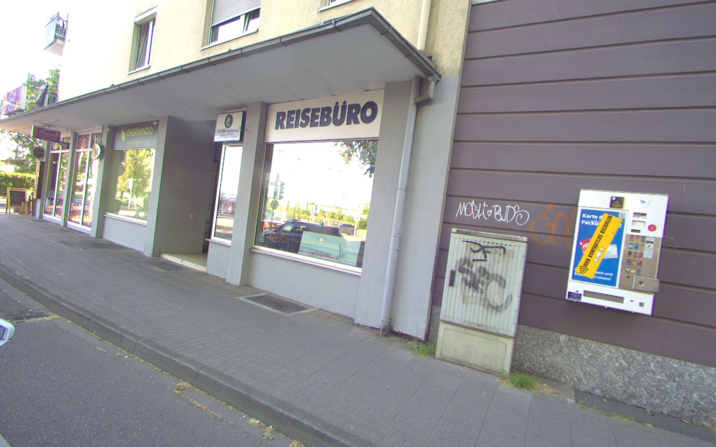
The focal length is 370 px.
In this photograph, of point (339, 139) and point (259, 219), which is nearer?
point (339, 139)

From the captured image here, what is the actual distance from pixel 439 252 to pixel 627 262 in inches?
70.9

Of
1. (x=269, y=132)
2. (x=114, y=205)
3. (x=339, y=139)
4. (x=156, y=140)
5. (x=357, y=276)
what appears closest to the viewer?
(x=357, y=276)

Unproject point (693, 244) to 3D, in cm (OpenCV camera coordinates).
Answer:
(299, 10, 330)

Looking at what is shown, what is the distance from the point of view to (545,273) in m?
3.84

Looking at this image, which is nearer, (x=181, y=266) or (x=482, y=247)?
(x=482, y=247)

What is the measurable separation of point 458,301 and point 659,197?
1985 millimetres

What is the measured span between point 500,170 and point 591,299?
1.55 metres

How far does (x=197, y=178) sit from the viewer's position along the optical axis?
9.12 metres

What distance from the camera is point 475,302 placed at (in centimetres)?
382

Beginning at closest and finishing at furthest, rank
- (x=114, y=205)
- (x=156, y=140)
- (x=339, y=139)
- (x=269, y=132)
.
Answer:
1. (x=339, y=139)
2. (x=269, y=132)
3. (x=156, y=140)
4. (x=114, y=205)

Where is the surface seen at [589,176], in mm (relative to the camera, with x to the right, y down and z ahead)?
(2308, -555, 3691)

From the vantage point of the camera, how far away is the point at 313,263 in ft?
18.5

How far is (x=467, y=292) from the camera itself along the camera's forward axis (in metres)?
3.86

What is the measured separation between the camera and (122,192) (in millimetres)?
11027

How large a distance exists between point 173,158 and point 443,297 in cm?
728

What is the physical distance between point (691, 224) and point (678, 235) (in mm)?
131

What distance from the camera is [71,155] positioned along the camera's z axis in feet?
40.8

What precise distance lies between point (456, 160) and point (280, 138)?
3.26 m

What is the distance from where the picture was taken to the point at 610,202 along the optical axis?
337 cm

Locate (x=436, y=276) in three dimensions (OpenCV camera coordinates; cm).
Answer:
(92, 49, 436)

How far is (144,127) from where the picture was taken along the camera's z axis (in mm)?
9467

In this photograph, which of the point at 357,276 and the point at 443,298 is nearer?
the point at 443,298
